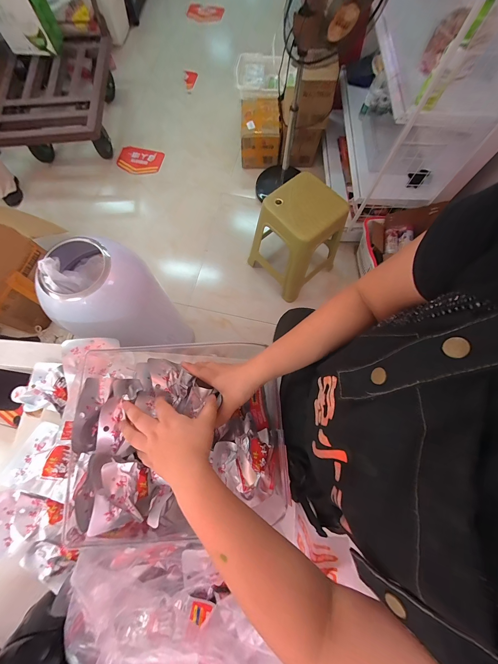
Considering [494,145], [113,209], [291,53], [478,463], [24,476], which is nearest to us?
[478,463]

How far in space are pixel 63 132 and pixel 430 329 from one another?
79.23 inches

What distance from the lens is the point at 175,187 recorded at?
1.594 meters

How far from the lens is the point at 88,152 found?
1.515 m

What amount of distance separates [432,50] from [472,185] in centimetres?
49.3

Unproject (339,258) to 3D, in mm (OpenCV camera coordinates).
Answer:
(468, -379, 1339)

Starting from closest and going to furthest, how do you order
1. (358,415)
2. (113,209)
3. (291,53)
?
1. (358,415)
2. (291,53)
3. (113,209)

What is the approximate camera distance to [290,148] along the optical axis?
54.04 inches

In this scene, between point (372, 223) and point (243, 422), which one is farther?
point (372, 223)

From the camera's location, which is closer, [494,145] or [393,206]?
[494,145]

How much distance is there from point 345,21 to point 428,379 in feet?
4.061

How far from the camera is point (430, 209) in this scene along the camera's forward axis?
1.110m

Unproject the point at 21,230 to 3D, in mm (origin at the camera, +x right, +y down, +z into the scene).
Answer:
(-966, -430, 1099)

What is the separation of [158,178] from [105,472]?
1.691 metres

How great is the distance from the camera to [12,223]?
3.735ft

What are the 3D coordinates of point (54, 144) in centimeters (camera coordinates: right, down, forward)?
(-111.6, -107.7, 148.8)

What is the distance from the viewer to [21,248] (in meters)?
1.056

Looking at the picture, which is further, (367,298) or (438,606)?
(367,298)

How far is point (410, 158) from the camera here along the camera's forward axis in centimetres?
96.4

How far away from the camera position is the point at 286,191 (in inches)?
39.78

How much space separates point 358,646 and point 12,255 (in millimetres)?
1450

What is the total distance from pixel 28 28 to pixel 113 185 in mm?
814

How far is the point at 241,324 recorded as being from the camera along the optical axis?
1.312 m
